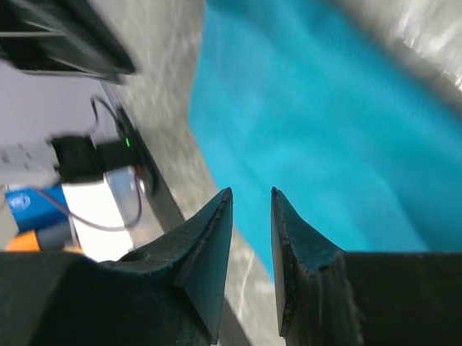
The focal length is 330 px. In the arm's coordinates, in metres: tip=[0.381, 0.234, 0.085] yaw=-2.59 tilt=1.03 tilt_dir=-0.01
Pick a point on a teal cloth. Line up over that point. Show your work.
Teal cloth: pixel (302, 109)
Spot straight below the gripper: (335, 166)
Error right in the image: about -0.025 m
Error up in the image: about 0.026 m
Image right, in the arm's axes = (cos(yaw), sin(yaw)) = (cos(-2.59), sin(-2.59)) = (-0.852, -0.524)
Image up, in the arm's axes = (-sin(yaw), cos(yaw)) = (0.524, -0.852)
Move = error right * image right + error up * image up = -0.025 * (-0.852, -0.524) + 0.026 * (0.524, -0.852) = (0.035, -0.009) m
New position = tip + move = (0.381, 0.234) + (0.035, -0.009) = (0.416, 0.225) m
Length of the move = sqrt(0.035^2 + (-0.009)^2) = 0.036 m
Lined up before the move (within 0.02 m)? 0.036 >= 0.02, so no
